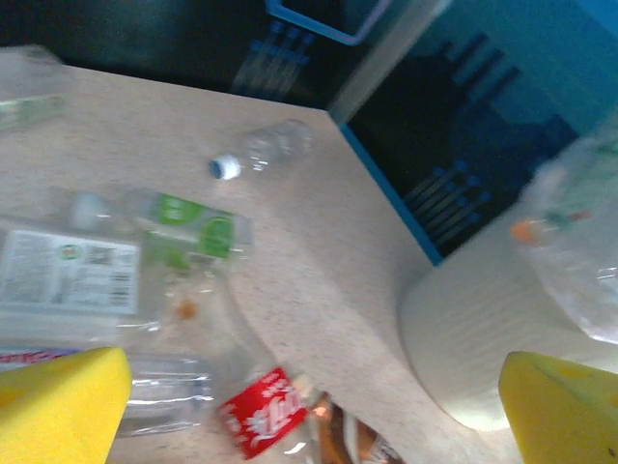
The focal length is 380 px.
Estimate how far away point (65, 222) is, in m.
0.341
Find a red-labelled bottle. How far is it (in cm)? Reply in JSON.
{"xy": [262, 411], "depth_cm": 28.3}
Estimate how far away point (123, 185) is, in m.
0.401
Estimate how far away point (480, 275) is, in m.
0.428
